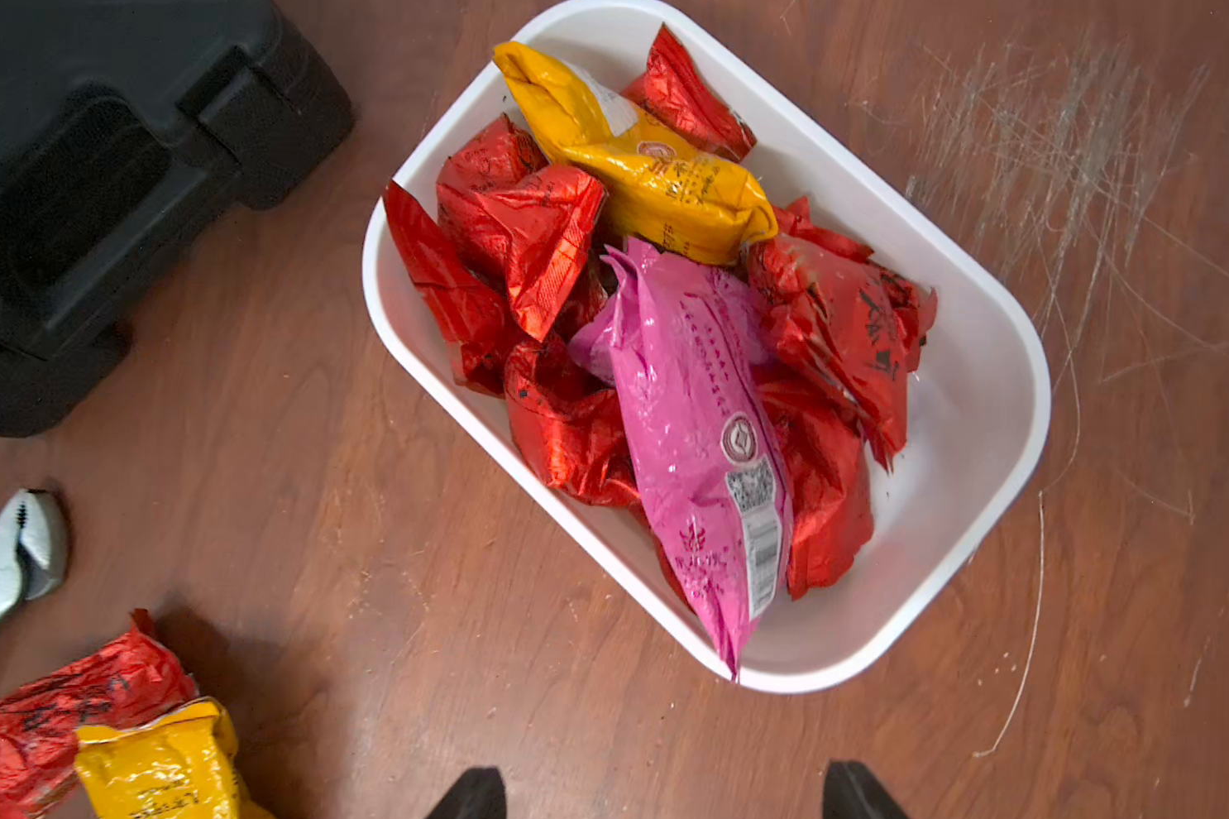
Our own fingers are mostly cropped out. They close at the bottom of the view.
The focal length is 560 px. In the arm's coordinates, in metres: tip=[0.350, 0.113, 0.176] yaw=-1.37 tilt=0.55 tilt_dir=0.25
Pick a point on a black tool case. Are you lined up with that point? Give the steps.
Black tool case: pixel (73, 169)
Spot straight below the gripper: (682, 632)
Error right in the image ≈ -0.258 m
Error up in the image ≈ 0.185 m
Image right, in the arm's axes = (cos(yaw), sin(yaw)) = (cos(-1.37), sin(-1.37)) = (0.199, -0.980)
Image up, in the arm's axes = (-sin(yaw), cos(yaw)) = (0.980, 0.199)
Move = error right · image right + error up · image up = -0.258 · (0.199, -0.980) + 0.185 · (0.980, 0.199) = (0.130, 0.290) m
Goal = tip + move = (0.350, 0.113) + (0.130, 0.290) = (0.480, 0.403) m
Length of the move = √(0.130² + 0.290²) = 0.318 m
Lined up (within 0.02 m)? 0.318 ≥ 0.02, so no
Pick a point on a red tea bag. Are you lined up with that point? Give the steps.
Red tea bag: pixel (54, 719)
Spot straight below the gripper: (682, 632)
Error right in the image ≈ -0.286 m
Error up in the image ≈ -0.038 m
Image right, in the arm's axes = (cos(yaw), sin(yaw)) = (cos(-1.37), sin(-1.37)) = (0.199, -0.980)
Image up, in the arm's axes = (-sin(yaw), cos(yaw)) = (0.980, 0.199)
Move = error right · image right + error up · image up = -0.286 · (0.199, -0.980) + (-0.038) · (0.980, 0.199) = (-0.094, 0.273) m
Goal = tip + move = (0.350, 0.113) + (-0.094, 0.273) = (0.256, 0.386) m
Length of the move = √((-0.094)² + 0.273²) = 0.289 m
Lined up (within 0.02 m)? 0.289 ≥ 0.02, so no
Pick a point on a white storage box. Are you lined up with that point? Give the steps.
White storage box: pixel (973, 409)
Spot straight below the gripper: (682, 632)
Error right in the image ≈ 0.121 m
Error up in the image ≈ 0.092 m
Image right, in the arm's axes = (cos(yaw), sin(yaw)) = (cos(-1.37), sin(-1.37)) = (0.199, -0.980)
Image up, in the arm's axes = (-sin(yaw), cos(yaw)) = (0.980, 0.199)
Move = error right · image right + error up · image up = 0.121 · (0.199, -0.980) + 0.092 · (0.980, 0.199) = (0.114, -0.100) m
Goal = tip + move = (0.350, 0.113) + (0.114, -0.100) = (0.464, 0.013) m
Length of the move = √(0.114² + (-0.100)²) = 0.152 m
Lined up (within 0.02 m)? 0.152 ≥ 0.02, so no
